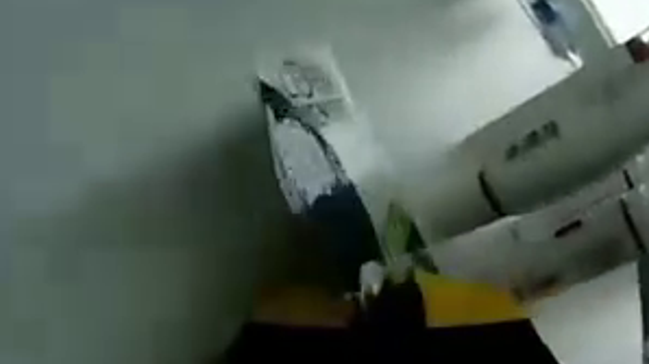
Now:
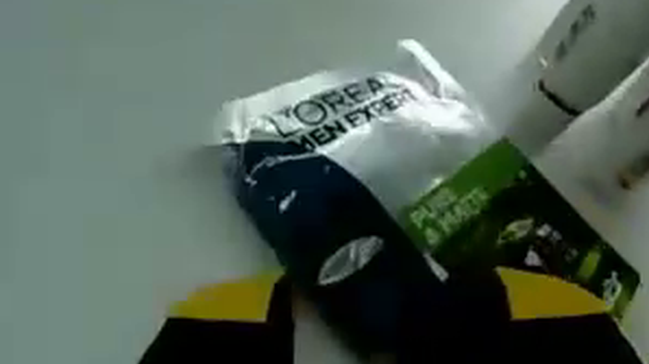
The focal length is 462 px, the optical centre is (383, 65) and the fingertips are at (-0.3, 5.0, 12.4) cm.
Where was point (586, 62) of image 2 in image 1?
[532, 172]
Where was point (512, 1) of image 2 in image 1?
[437, 87]
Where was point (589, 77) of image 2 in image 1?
[528, 187]
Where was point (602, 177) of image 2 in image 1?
[499, 282]
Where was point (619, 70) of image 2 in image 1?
[555, 191]
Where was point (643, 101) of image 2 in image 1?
[563, 225]
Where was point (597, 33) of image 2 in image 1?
[553, 150]
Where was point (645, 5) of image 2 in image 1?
[604, 141]
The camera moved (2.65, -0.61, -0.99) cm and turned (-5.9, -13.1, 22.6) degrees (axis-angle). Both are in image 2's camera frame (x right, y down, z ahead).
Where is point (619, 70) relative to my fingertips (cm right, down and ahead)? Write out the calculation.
Match in image 1: (555, 191)
Lens distortion: noticeable, but triangulation still works here
Without the rotation = (555, 191) rotated by (5.9, 13.1, -22.6) degrees = (714, 49)
Parallax in x = 714 - 619 = 95 px
Pixels from centre = 714 - 383 = 331 px
Depth = (focal length · move right - pixels from centre · move ahead) / parallax = (462 · 2.65 - 331 · (-0.99)) / 95 = (1224.3 - (-327.69)) / 95 = 1551.99 / 95 = 16.3 cm
Right of the camera ≈ 9.2 cm
Down from the camera ≈ 0.2 cm
From the fingertips = (right, down, depth) - fingertips = (9.2, 0.2, 16.3) - (-0.3, 5.0, 12.4) = (9.5, -4.8, 3.9) cm
Between the fingers? no
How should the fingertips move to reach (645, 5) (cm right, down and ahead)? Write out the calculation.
Match in image 1: (604, 141)
Lens distortion: noticeable, but triangulation still works here
Without the rotation = (604, 141) rotated by (5.9, 13.1, -22.6) degrees = (755, -25)
Parallax in x = 755 - 645 = 110 px
Pixels from centre = 755 - 383 = 372 px
Depth = (focal length · move right - pixels from centre · move ahead) / parallax = (462 · 2.65 - 372 · (-0.99)) / 110 = (1224.3 - (-368.28)) / 110 = 1592.58 / 110 = 14.5 cm
Right of the camera ≈ 9.4 cm
Down from the camera ≈ -2.2 cm
From the fingertips = (right, down, depth) - fingertips = (9.4, -2.2, 14.5) - (-0.3, 5.0, 12.4) = (9.7, -7.2, 2.1) cm
Between the fingers? no
